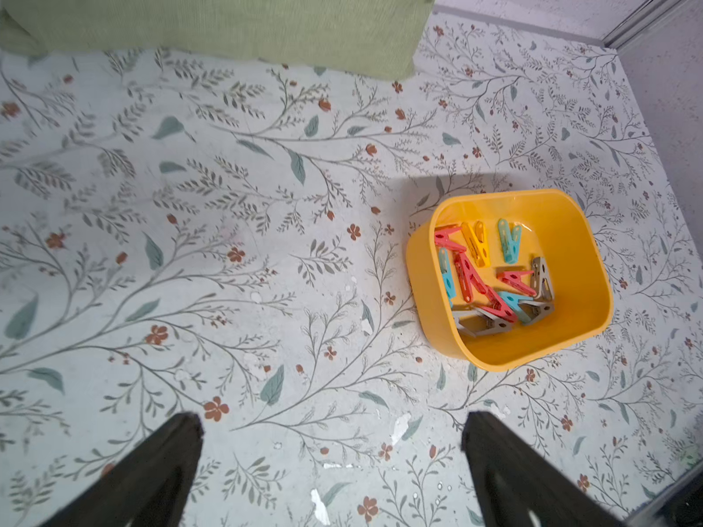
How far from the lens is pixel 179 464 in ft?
0.265

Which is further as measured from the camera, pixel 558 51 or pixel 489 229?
pixel 558 51

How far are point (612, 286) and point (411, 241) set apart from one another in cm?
34.8

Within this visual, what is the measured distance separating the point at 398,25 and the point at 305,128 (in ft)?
0.435

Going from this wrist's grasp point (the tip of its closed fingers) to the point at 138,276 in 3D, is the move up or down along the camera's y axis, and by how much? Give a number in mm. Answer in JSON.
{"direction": "up", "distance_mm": 39}

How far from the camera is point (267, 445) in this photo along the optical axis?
25.6cm

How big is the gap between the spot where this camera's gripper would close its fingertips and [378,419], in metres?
0.219

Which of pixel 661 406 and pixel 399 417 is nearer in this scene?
pixel 399 417

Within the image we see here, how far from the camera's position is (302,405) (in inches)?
10.72

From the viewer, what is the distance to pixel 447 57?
1.409ft

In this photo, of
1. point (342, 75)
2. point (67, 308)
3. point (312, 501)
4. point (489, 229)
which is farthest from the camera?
point (489, 229)

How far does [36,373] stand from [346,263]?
10.25 inches

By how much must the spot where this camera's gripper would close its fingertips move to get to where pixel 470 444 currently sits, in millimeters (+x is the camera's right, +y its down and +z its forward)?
(39, 4, -1)

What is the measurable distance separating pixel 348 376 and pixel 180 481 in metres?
0.219

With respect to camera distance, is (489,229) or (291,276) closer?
(291,276)

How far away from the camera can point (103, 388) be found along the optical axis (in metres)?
0.225

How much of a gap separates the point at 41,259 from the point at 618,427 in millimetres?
646

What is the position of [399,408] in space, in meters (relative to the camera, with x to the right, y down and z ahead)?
(0.048, 0.137, 0.301)

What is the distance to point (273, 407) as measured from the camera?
0.264 meters

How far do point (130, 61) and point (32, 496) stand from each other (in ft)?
1.125

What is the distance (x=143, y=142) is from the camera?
0.888ft

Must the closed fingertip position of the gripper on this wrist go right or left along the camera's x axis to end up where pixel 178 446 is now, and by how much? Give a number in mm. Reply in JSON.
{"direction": "left", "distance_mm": 46}

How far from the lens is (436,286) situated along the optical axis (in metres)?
0.276

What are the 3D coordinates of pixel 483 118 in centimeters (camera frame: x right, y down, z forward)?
(19.1, -19.7, 42.9)

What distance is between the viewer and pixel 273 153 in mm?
312

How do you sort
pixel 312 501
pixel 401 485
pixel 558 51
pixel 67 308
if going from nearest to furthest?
pixel 67 308 < pixel 312 501 < pixel 401 485 < pixel 558 51

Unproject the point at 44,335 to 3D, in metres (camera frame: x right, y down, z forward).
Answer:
(-0.231, 0.051, 0.219)
